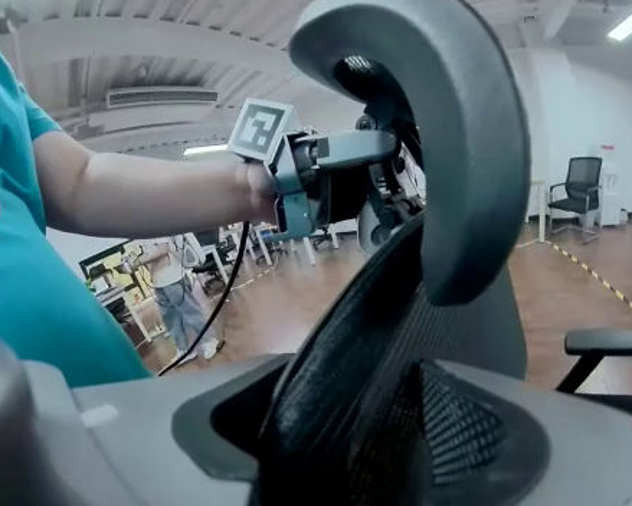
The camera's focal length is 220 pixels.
From where the picture was taken, the surface at (298, 205) is about 226 millimetres away.
Judging by eye, the surface at (280, 147) is 208 millimetres from the camera.
From where the picture was taken, the surface at (281, 395) is about 77 millimetres away.
